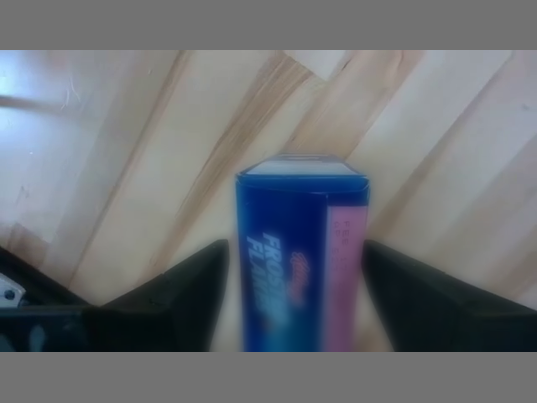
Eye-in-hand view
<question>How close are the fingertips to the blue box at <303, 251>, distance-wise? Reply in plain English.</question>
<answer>About 0.7in.</answer>
